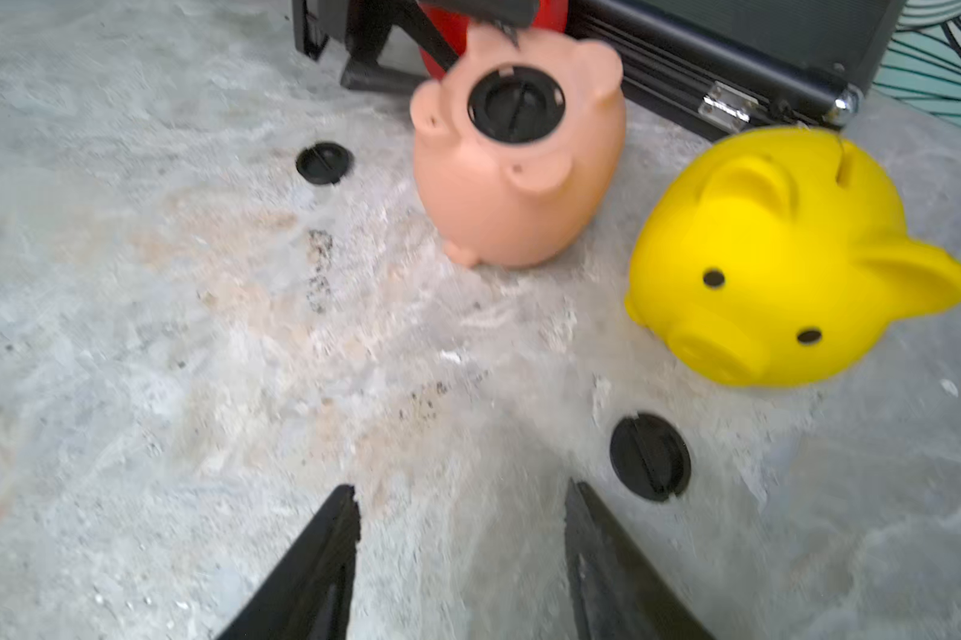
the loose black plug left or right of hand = Right
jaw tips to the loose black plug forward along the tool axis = 73 millimetres
